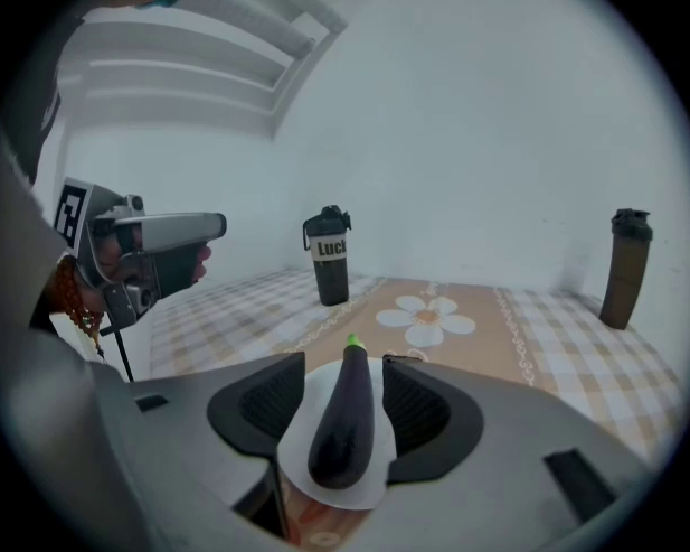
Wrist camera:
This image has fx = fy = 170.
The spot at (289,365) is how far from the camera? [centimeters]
About 8.2 cm.

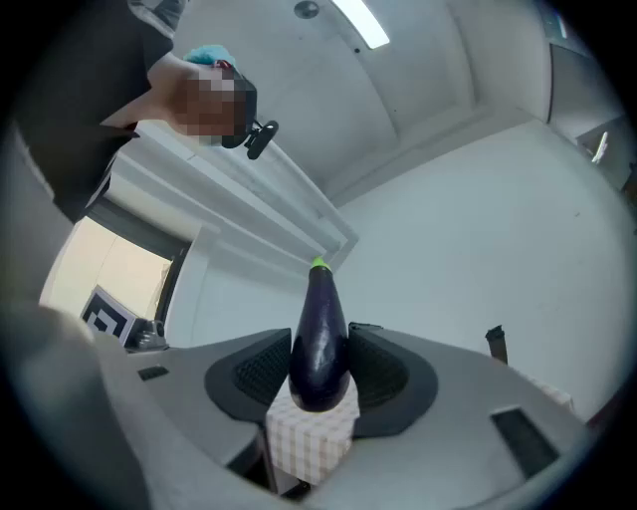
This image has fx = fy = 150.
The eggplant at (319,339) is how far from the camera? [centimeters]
About 10.3 cm.

